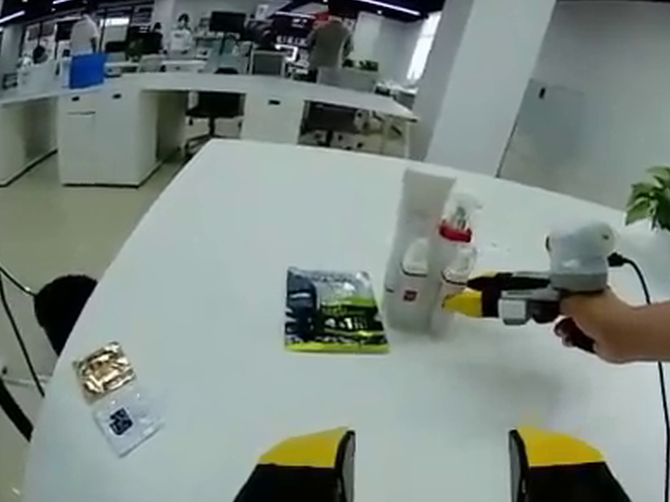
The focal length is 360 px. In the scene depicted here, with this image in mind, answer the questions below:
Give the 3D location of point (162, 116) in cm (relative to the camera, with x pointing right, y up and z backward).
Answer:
(-146.3, 106.7, -257.8)

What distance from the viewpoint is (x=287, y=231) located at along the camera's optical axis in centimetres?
61.2

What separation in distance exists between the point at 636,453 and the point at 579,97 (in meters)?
3.320

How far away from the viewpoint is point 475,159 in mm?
2785

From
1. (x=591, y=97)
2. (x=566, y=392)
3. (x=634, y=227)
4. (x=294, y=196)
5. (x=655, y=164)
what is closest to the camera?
(x=566, y=392)

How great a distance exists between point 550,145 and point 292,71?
3.092 m

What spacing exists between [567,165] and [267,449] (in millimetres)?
3351

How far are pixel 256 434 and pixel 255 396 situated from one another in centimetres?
4.2

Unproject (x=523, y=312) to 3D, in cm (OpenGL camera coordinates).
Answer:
(19.5, -6.5, -34.0)

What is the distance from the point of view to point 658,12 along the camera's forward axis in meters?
1.565

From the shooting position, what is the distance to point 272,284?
48.1cm

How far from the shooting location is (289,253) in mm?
553

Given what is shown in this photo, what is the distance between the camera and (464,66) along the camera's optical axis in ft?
7.798

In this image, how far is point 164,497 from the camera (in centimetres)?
21.6

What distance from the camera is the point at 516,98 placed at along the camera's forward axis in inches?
98.54

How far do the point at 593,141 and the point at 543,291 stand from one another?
299.4 cm

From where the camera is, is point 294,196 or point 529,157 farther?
point 529,157

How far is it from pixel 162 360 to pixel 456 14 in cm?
305.3

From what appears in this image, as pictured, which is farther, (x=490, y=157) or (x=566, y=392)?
(x=490, y=157)

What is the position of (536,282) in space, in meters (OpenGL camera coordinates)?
(0.228, -0.036, -0.367)

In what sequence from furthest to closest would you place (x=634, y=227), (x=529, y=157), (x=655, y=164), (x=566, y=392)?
(x=529, y=157)
(x=655, y=164)
(x=634, y=227)
(x=566, y=392)

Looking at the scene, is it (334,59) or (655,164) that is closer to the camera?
(655,164)

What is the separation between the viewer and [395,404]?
33.3 centimetres
